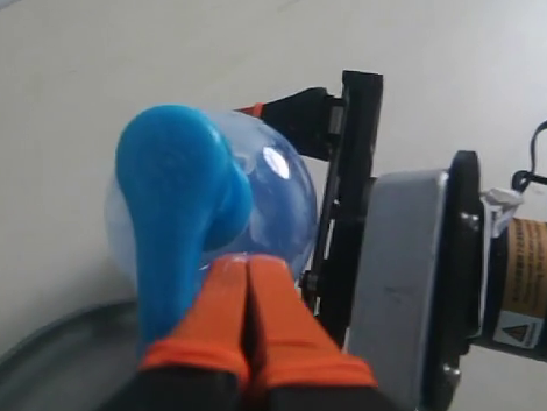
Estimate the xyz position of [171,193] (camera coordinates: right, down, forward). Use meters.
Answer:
(-0.024, -0.003, 0.135)

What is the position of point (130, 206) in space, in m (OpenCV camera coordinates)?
(-0.035, 0.000, 0.138)

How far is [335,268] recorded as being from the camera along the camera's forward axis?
24.2 cm

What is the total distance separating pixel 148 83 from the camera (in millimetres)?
447

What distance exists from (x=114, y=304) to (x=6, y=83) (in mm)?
199

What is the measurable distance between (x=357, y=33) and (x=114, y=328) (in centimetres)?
32.0

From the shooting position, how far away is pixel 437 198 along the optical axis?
17.8cm

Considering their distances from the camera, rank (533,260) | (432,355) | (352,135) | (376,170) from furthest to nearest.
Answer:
(376,170) → (352,135) → (533,260) → (432,355)

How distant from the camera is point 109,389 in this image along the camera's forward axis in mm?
354

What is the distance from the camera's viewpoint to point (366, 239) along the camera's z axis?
0.19 metres

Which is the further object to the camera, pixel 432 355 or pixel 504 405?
pixel 504 405

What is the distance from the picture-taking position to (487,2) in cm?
54.2

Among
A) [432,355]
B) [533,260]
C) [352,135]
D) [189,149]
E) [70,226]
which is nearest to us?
[189,149]

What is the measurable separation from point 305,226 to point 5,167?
0.27 m

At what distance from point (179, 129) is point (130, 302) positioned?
249mm

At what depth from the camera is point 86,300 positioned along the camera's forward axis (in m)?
0.37

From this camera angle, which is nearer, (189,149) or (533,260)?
(189,149)

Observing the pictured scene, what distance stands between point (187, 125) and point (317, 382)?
0.251 feet

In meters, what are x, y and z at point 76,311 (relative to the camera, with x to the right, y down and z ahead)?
(-0.126, 0.067, 0.370)

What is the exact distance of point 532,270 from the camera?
0.23 m

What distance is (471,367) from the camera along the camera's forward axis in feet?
1.30

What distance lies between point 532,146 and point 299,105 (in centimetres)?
28.9

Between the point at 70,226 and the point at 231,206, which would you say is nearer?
the point at 231,206
